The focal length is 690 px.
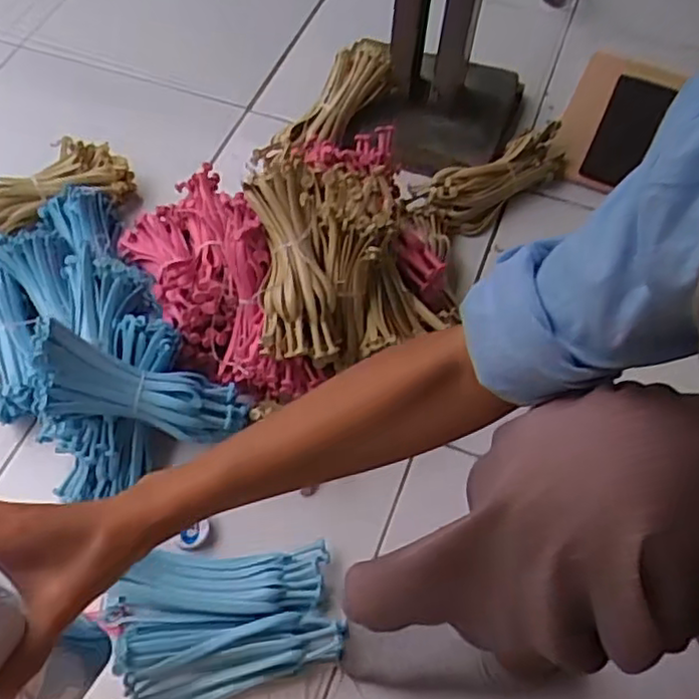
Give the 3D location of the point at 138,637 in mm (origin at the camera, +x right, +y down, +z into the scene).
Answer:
(-190, 259, 621)

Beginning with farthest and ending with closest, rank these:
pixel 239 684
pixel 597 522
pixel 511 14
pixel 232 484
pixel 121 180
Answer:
pixel 511 14 > pixel 121 180 > pixel 239 684 > pixel 232 484 > pixel 597 522

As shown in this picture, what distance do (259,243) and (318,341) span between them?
12.8 cm

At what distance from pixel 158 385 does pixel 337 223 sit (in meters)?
0.235

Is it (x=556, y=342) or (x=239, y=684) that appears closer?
(x=556, y=342)

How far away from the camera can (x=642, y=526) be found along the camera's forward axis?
0.979 feet

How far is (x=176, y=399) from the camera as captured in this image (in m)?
0.671

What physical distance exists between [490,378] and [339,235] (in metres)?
0.337

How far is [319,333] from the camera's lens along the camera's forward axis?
0.662 m

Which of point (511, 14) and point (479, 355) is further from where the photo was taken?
point (511, 14)

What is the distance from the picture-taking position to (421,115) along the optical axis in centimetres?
89.3

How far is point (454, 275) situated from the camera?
84.8cm

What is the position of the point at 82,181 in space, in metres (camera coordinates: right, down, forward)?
(-0.329, -0.207, 0.850)

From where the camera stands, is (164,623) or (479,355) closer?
(479,355)

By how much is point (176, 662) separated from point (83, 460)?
0.205 m

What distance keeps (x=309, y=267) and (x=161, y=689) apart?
40.4cm

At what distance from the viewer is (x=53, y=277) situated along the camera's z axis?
0.764m

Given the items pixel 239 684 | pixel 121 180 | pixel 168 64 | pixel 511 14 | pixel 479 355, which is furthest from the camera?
pixel 168 64

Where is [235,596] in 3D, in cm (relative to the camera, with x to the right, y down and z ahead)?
(-10.6, 22.9, 64.0)

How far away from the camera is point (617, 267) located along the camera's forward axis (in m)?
0.301

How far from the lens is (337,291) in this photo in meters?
0.677

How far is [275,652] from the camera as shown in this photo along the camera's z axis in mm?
621

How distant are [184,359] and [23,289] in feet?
0.668
